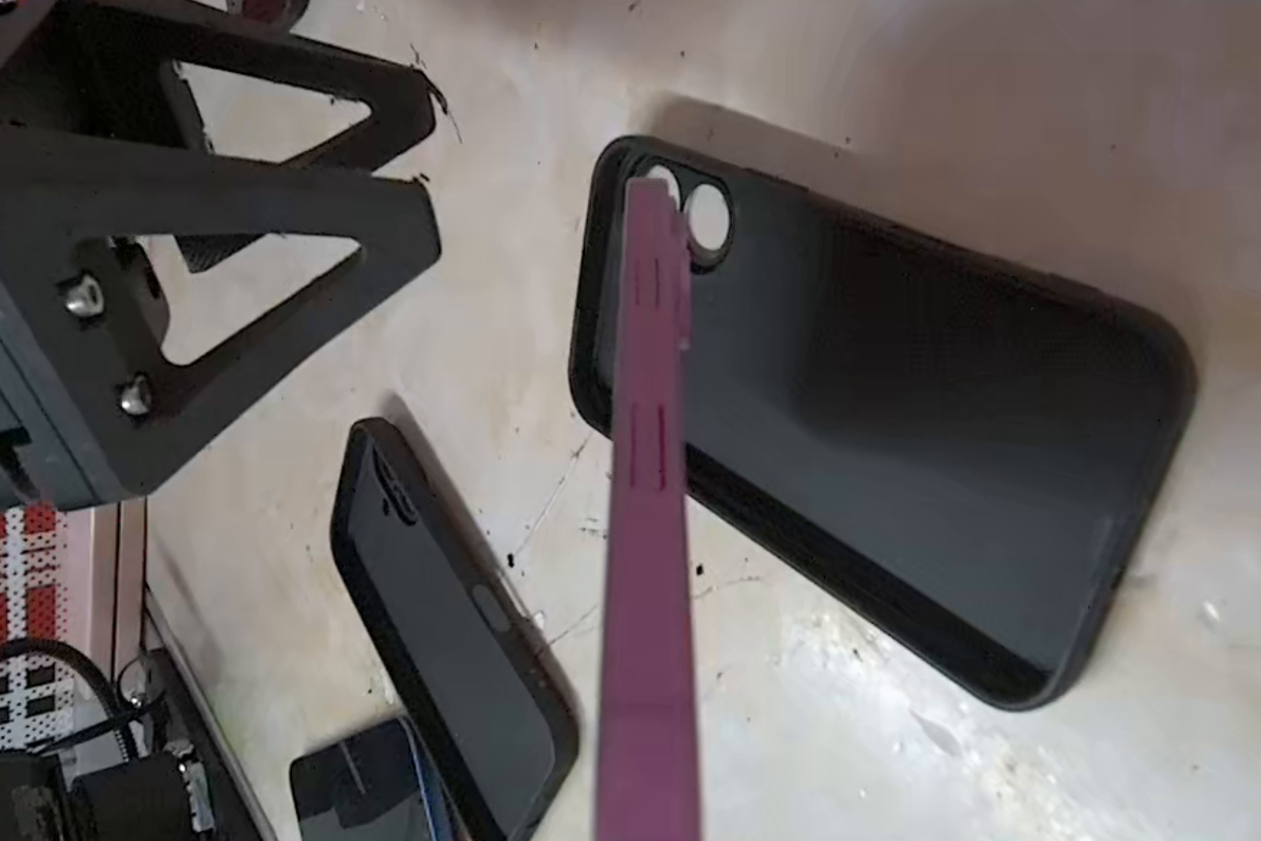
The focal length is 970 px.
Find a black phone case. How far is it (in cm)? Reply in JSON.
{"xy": [938, 391], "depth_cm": 19.3}
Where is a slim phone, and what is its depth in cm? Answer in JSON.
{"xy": [373, 817], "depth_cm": 39.1}
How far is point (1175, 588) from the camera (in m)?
0.165
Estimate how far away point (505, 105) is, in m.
0.297
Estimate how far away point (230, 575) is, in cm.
52.6
